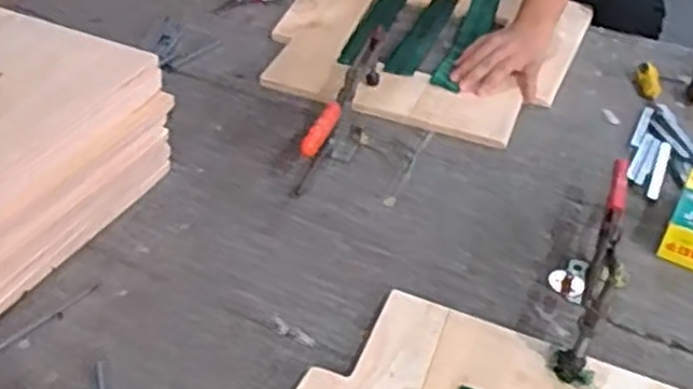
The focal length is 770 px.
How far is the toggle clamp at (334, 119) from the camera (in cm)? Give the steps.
Opposite edges: (381, 29), (292, 195)
Physical size ≈ 25.4 cm
Size in the image = √((381 - 292)² + (195 - 29)²) = 188 px
Distance = focal length · physical size / size in the image = 770 · 25.4 / 188 = 104.0 cm
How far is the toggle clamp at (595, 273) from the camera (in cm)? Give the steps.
Opposite edges: (626, 165), (561, 381)
Physical size ≈ 23.7 cm
Size in the image = √((626 - 561)² + (381 - 165)²) = 226 px
Distance = focal length · physical size / size in the image = 770 · 23.7 / 226 = 80.7 cm
